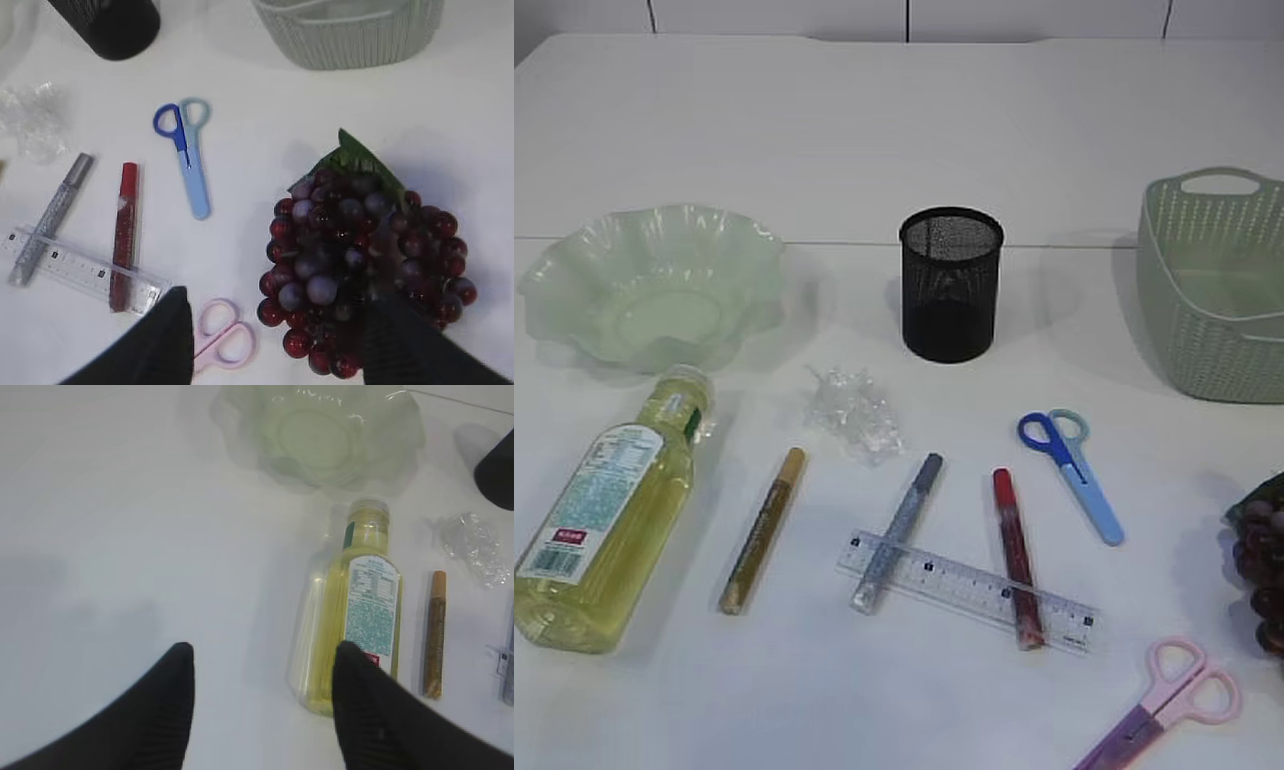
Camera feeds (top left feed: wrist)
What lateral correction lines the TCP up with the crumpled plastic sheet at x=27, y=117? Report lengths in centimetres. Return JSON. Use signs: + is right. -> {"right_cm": -24.5}
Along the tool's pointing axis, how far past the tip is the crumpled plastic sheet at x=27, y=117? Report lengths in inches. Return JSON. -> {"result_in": 14.4}
